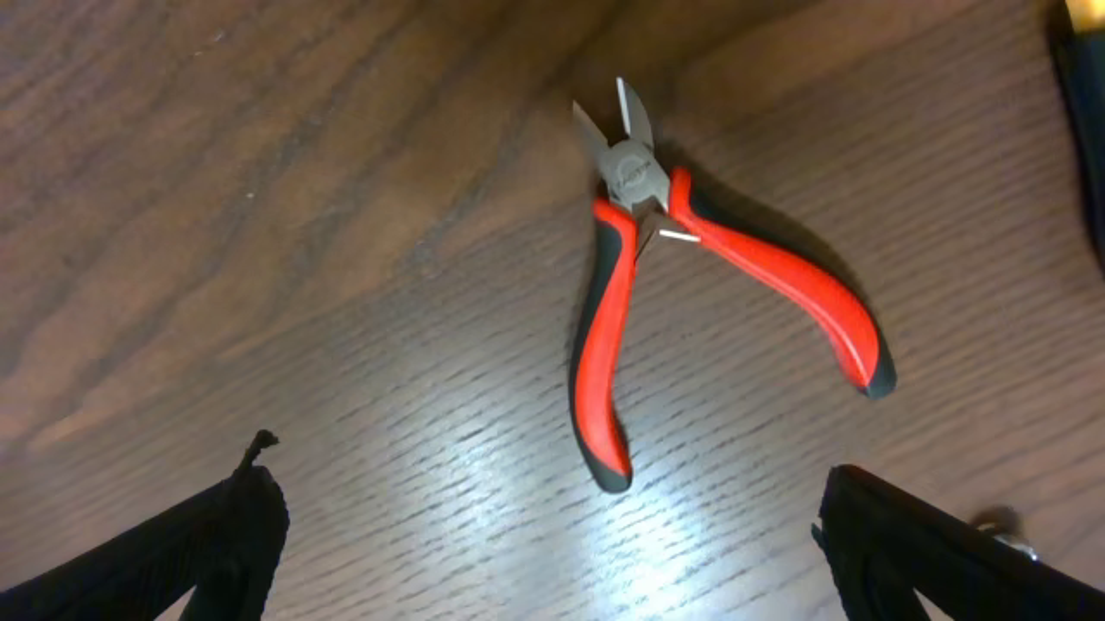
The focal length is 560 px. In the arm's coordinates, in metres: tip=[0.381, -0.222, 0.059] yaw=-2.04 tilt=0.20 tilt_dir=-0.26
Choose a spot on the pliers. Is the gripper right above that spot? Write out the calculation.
Pliers: at (643, 190)
Where the gripper would land: (558, 376)
Offset right in the picture ≈ 0.020 m
Offset up in the picture ≈ 0.053 m
Picture right, in the arm's axes = (cos(yaw), sin(yaw)) = (cos(-2.04), sin(-2.04)) = (-0.452, -0.892)
Picture up, in the arm's axes = (-sin(yaw), cos(yaw)) = (0.892, -0.452)
Move = offset right × picture right + offset up × picture up = 0.020 × (-0.452, -0.892) + 0.053 × (0.892, -0.452) = (0.038, -0.042) m
New position = tip + move = (0.381, -0.222) + (0.038, -0.042) = (0.419, -0.264) m
Length of the move = √(0.038² + (-0.042)²) = 0.057 m
Lined up (within 0.02 m)? 0.057 ≥ 0.02, so no
